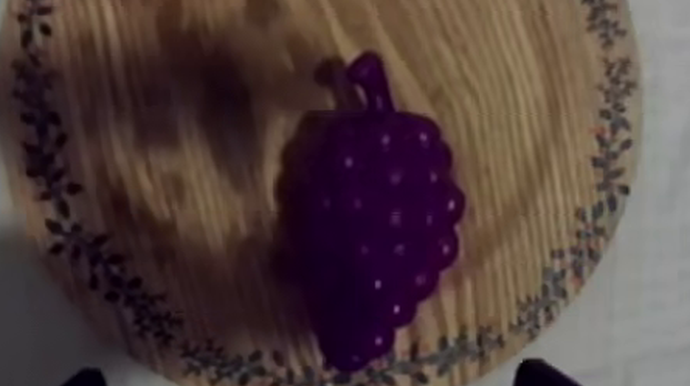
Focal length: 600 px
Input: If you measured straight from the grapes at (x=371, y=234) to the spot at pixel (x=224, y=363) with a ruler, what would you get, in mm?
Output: about 105 millimeters
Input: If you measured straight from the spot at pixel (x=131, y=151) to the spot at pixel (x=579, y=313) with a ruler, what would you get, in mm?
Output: about 263 millimeters
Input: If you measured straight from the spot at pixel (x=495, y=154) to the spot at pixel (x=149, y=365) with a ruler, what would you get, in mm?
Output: about 217 millimeters
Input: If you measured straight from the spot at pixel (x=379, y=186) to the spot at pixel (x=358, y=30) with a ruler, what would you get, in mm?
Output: about 84 millimeters
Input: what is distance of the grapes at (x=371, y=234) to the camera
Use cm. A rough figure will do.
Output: about 29 centimeters
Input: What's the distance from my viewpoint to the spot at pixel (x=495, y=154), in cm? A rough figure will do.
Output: about 32 centimeters
